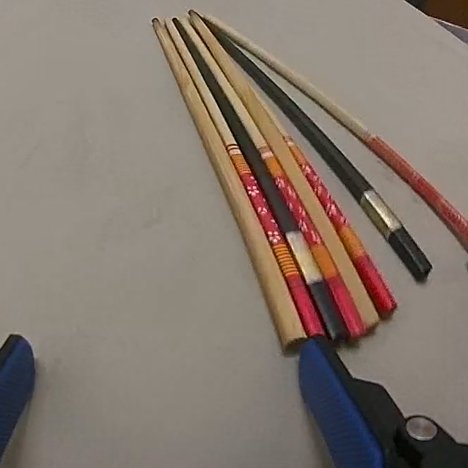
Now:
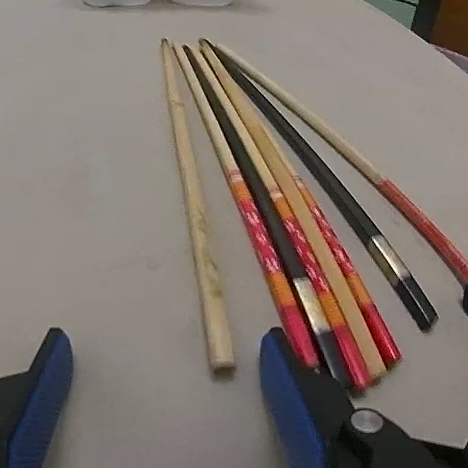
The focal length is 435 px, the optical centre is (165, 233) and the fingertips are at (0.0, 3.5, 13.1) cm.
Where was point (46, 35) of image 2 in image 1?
[38, 15]
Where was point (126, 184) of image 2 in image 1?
[121, 152]
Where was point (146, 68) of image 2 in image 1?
[138, 45]
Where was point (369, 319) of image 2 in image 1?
[362, 270]
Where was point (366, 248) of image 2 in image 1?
[358, 202]
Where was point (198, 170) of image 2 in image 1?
[191, 138]
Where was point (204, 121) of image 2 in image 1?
[196, 90]
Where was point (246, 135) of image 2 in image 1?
[236, 100]
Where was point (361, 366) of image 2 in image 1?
[354, 315]
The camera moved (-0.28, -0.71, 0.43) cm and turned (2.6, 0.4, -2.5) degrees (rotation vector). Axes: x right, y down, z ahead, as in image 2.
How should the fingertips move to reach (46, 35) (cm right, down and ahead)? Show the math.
In image 1: (38, 15)
Lens distortion: too large to triangulate
Estimated depth ≈ 29.5 cm
Right of the camera ≈ -9.0 cm
Down from the camera ≈ -15.0 cm
From the fingertips = (right, down, depth) - fingertips = (-9.0, -15.0, 29.5) - (0.0, 3.5, 13.1) = (-9.0, -18.5, 16.4) cm
Would closing now pinch that exact spot? no
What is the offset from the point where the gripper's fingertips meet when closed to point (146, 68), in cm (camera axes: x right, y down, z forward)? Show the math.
In image 1: (138, 45)
Lens distortion: too large to triangulate
Estimated depth ≈ 25.5 cm
Right of the camera ≈ -1.2 cm
Down from the camera ≈ -10.2 cm
From the fingertips = (right, down, depth) - fingertips = (-1.2, -10.2, 25.5) - (0.0, 3.5, 13.1) = (-1.2, -13.7, 12.4) cm
Would closing now pinch that exact spot? no
